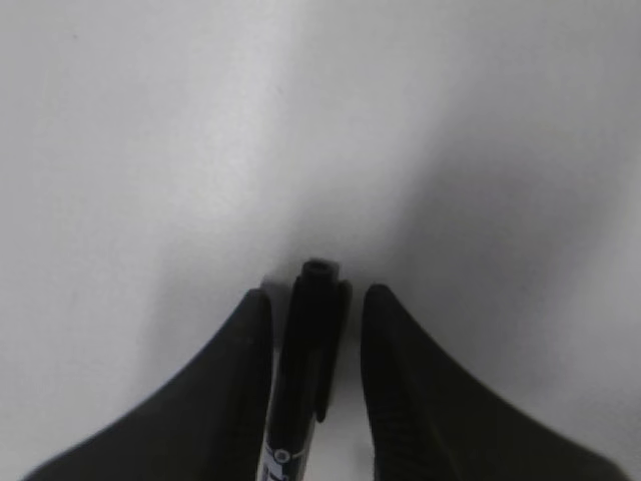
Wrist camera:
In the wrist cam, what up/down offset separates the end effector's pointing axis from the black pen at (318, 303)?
up by 0.9 cm
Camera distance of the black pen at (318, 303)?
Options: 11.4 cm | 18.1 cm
11.4 cm
